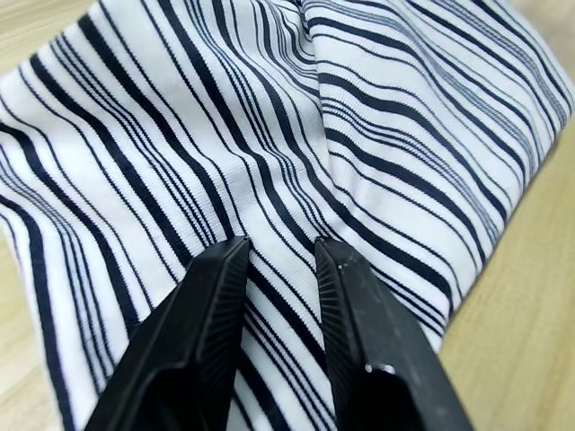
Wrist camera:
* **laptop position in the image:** not in frame
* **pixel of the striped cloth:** (225, 116)
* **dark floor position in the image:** dark floor not visible
